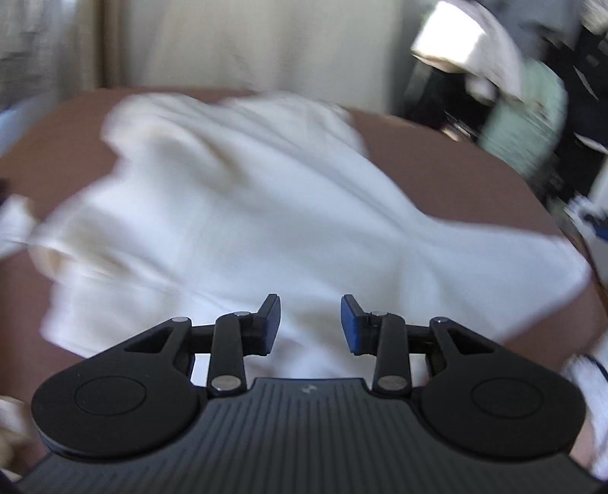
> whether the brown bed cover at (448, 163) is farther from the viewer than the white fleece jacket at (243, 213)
Yep
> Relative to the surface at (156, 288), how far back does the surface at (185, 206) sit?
7.5 cm
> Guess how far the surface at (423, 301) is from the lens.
26.7 cm
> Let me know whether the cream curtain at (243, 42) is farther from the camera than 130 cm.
Nope
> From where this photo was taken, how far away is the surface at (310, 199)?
33.7 cm
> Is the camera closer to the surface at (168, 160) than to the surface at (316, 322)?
Nope
